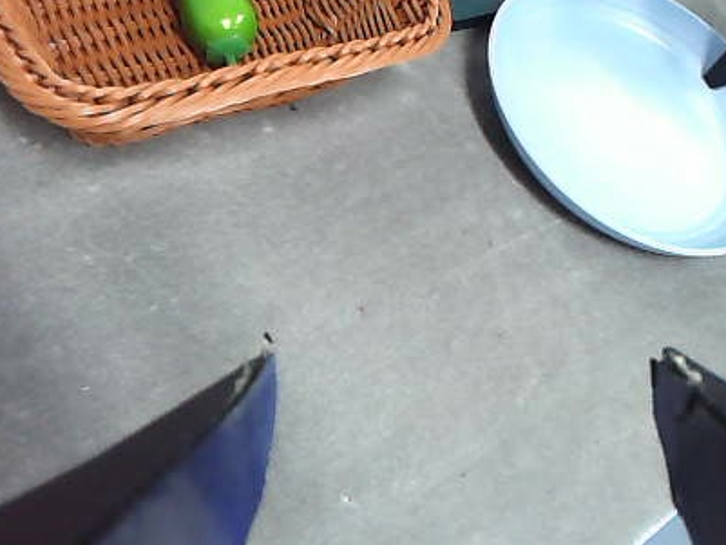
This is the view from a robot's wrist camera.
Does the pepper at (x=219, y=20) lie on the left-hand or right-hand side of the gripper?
left
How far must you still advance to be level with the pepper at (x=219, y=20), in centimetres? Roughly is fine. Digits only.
26
